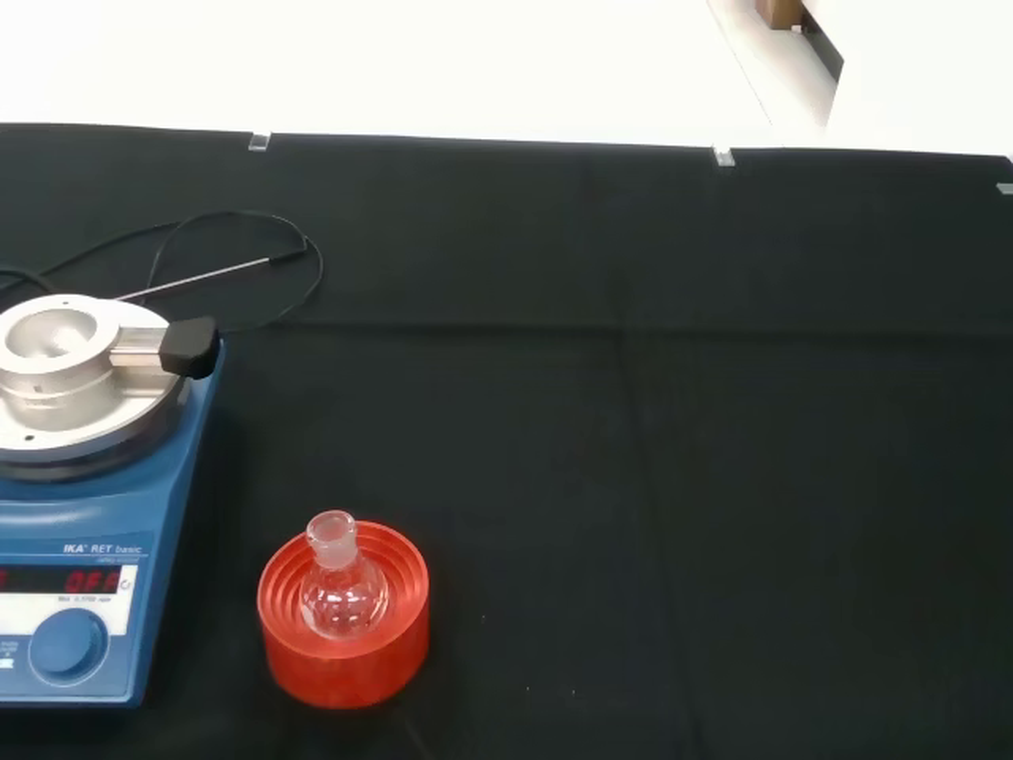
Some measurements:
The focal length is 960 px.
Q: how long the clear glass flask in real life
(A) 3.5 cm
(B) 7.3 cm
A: (B)
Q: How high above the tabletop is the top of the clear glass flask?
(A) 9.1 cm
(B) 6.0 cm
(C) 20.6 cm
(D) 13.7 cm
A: (A)
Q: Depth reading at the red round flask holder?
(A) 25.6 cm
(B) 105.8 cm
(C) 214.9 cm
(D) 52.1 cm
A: (D)
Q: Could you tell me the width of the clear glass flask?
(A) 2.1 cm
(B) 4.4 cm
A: (B)
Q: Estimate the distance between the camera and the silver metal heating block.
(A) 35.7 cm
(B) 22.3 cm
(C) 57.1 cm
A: (C)
